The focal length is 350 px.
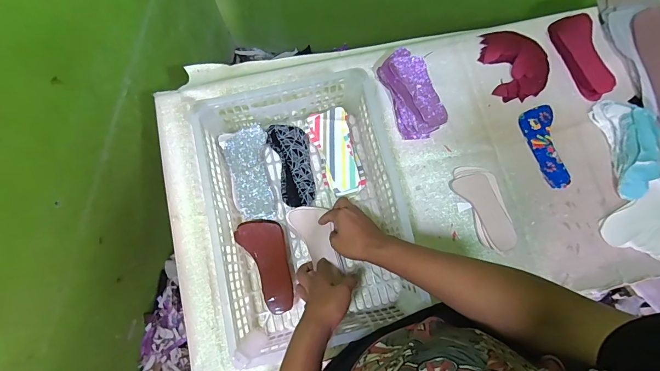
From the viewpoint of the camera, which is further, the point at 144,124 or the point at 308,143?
the point at 144,124

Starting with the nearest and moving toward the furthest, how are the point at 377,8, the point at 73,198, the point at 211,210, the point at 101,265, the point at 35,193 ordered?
1. the point at 211,210
2. the point at 35,193
3. the point at 73,198
4. the point at 101,265
5. the point at 377,8

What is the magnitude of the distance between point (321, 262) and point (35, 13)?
65.0 cm

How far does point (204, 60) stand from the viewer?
1.293 meters

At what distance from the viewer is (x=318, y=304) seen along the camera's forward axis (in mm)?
516

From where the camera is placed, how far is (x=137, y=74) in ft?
2.956

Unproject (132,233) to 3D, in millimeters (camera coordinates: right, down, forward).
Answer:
(-555, 137, 988)

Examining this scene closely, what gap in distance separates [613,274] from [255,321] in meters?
0.694

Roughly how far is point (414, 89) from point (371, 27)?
74.0 cm

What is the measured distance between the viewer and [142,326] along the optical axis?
1.140m

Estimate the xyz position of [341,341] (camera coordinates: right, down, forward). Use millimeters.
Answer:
(18, 240, 537)

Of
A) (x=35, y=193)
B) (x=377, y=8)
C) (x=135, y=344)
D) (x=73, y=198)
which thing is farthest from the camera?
(x=377, y=8)

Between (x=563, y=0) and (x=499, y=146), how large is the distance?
0.684 metres

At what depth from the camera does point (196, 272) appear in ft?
2.182

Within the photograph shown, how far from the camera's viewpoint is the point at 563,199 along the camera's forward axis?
0.716 meters

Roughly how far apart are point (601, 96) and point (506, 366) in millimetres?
704

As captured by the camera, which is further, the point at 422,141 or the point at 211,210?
the point at 422,141

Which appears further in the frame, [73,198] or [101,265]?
[101,265]

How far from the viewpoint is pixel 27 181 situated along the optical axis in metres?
0.639

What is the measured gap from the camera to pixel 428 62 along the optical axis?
2.537 feet

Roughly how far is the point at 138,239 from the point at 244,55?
2.932 feet

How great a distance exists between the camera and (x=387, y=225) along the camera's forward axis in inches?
27.21

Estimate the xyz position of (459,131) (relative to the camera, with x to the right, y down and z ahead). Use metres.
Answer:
(0.276, -0.116, 0.747)
